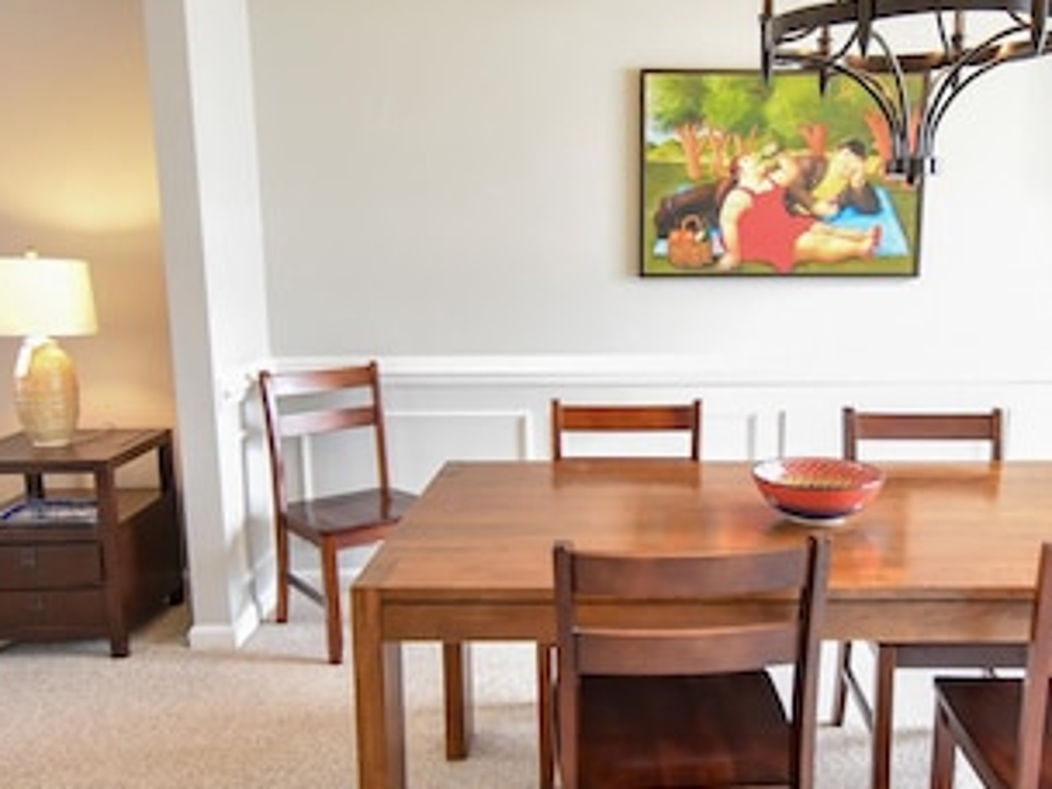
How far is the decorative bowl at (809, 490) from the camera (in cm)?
194.0
